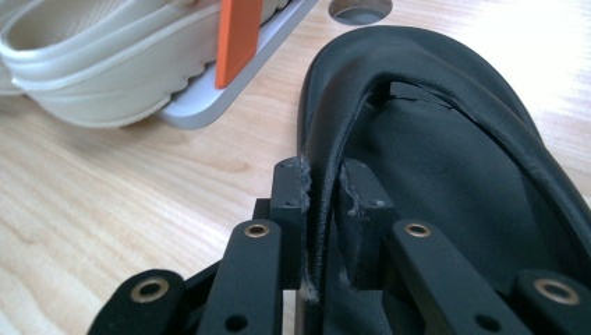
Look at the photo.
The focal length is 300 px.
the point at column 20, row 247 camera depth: 169 millimetres
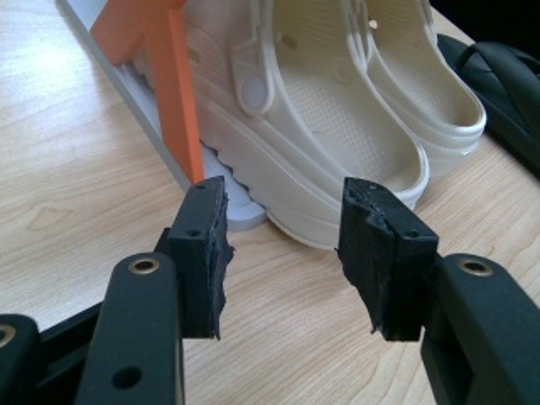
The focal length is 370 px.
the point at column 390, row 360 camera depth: 203 millimetres
